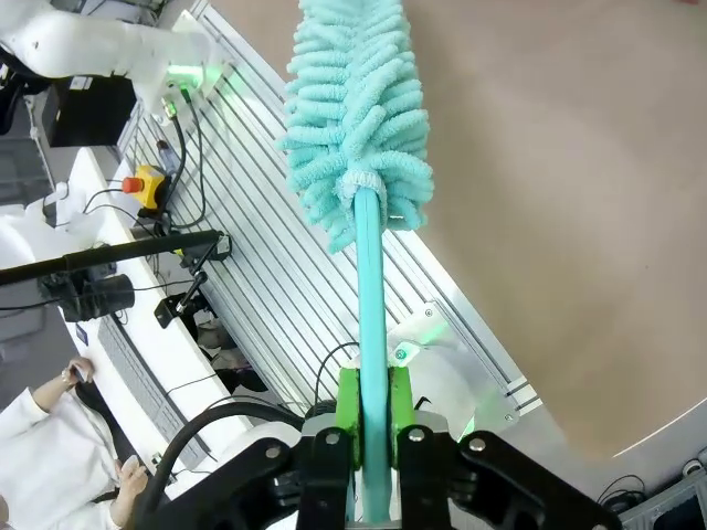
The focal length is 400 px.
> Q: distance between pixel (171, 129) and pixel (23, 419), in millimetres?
roughly 995 millimetres
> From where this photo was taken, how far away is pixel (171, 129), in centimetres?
Roughly 77.6 centimetres.
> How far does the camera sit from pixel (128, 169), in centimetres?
Its depth is about 90.8 centimetres.
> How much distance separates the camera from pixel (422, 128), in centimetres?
16.3 centimetres, roughly.
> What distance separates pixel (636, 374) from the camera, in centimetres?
That's 35.3 centimetres.
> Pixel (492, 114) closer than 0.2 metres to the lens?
no
